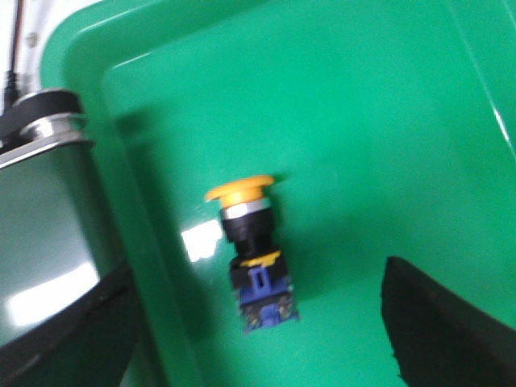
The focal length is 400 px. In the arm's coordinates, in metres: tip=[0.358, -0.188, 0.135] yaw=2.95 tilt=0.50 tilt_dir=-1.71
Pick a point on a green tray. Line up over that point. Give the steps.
Green tray: pixel (375, 105)
Going straight down, the gripper lands at: (269, 269)
Offset right in the picture ≈ 0.068 m
Offset up in the picture ≈ 0.097 m
Picture right, in the arm's axes = (cos(yaw), sin(yaw)) = (cos(2.95), sin(2.95)) = (-0.982, 0.190)
Picture up, in the arm's axes = (-sin(yaw), cos(yaw)) = (-0.190, -0.982)
Move = offset right * picture right + offset up * picture up = 0.068 * (-0.982, 0.190) + 0.097 * (-0.190, -0.982) = (-0.085, -0.082) m
Target = tip + move = (0.358, -0.188) + (-0.085, -0.082) = (0.273, -0.270) m
Distance to move = sqrt((-0.085)^2 + (-0.082)^2) = 0.118 m
Lined up to begin with (within 0.02 m)? 0.118 >= 0.02, so no
